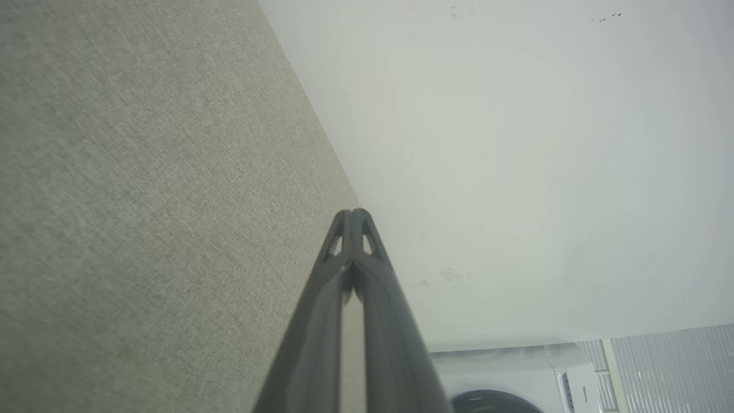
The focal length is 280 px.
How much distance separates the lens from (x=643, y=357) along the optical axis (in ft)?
3.45

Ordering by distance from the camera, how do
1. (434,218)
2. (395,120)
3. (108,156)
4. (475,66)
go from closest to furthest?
(108,156)
(475,66)
(395,120)
(434,218)

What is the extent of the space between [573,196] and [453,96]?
0.42 m

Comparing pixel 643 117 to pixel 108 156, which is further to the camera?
pixel 643 117

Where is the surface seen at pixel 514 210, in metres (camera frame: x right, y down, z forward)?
(0.398, 0.036, 0.747)

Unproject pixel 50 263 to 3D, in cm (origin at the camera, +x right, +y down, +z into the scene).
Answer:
(-13.3, 2.8, 11.2)

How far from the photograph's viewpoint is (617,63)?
1.725 feet

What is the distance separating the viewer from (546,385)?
3.369 feet

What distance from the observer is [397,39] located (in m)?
0.54

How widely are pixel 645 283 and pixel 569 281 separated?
24.4 cm

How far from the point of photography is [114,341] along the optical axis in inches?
5.05

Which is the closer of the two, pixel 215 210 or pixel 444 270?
pixel 215 210

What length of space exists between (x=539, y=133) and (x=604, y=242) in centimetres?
43.9

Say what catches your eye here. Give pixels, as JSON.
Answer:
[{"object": "dark round door", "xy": [493, 403]}]

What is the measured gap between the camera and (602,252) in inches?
31.97

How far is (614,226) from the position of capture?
0.76m

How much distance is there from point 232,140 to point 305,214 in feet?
0.35

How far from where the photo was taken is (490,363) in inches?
44.67
